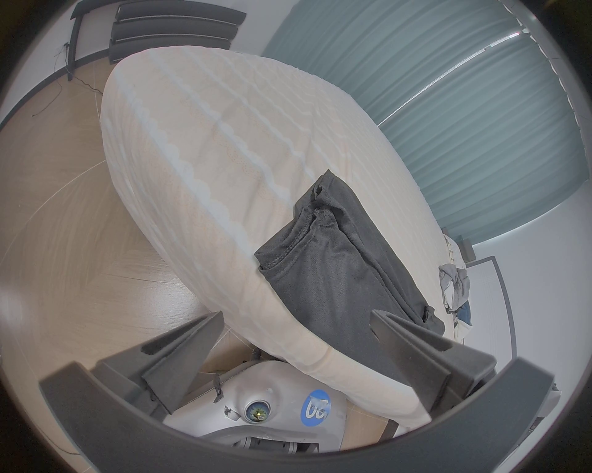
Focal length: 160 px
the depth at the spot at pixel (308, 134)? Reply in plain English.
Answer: Looks like 10.8 inches.
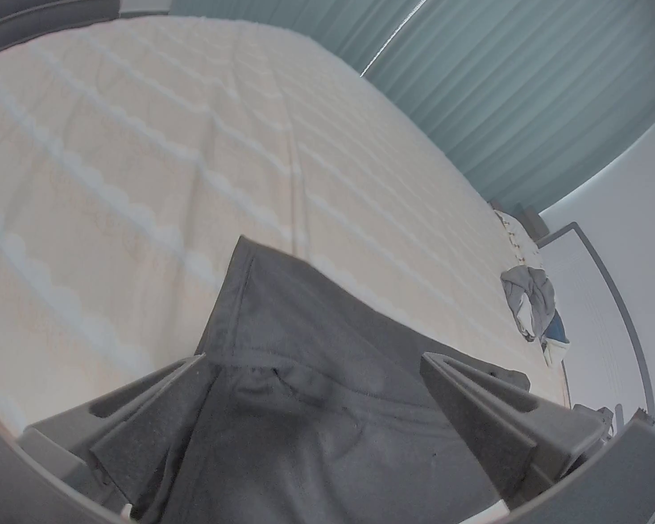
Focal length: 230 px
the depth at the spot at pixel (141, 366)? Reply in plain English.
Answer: Looks like 4.1 inches.
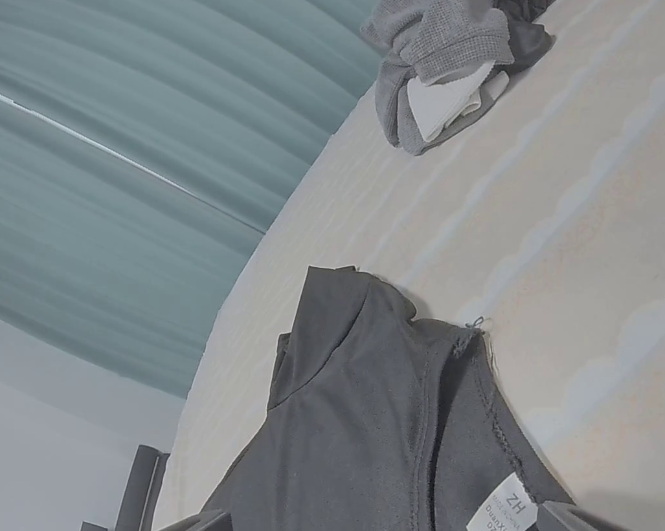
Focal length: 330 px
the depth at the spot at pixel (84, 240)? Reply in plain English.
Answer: Looks like 66.9 inches.
